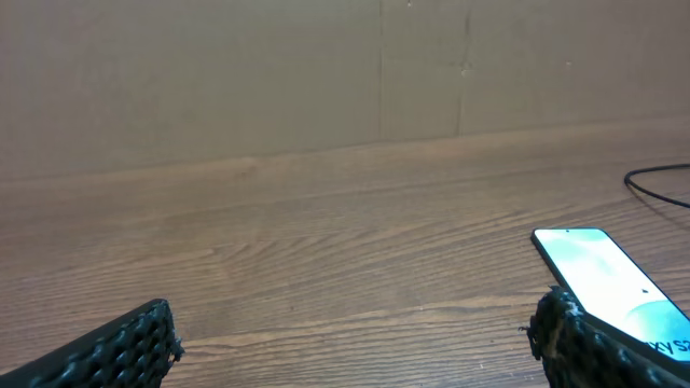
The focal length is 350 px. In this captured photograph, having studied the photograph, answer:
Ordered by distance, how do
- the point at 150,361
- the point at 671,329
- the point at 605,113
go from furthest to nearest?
the point at 605,113 → the point at 671,329 → the point at 150,361

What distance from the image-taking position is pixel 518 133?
2.098 feet

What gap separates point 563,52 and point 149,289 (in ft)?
2.35

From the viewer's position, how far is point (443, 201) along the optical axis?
45.3 cm

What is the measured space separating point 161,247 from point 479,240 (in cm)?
35.4

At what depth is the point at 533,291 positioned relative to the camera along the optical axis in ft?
1.03

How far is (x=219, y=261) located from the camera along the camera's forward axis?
0.37 meters

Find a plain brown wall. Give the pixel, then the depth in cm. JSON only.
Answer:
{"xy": [217, 75], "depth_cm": 54.3}

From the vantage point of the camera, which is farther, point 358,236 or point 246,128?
point 246,128

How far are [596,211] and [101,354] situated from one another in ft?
1.61

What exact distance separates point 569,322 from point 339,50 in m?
0.54

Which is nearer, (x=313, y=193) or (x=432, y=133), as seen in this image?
(x=313, y=193)

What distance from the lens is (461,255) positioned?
14.16 inches

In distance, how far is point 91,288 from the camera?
0.34 metres

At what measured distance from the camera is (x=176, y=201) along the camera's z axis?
1.592ft

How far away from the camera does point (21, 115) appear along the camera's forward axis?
52.8 centimetres

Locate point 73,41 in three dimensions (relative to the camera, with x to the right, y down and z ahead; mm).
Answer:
(-388, -219, 494)

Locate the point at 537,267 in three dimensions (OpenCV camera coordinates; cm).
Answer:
(18.6, 7.1, 33.9)
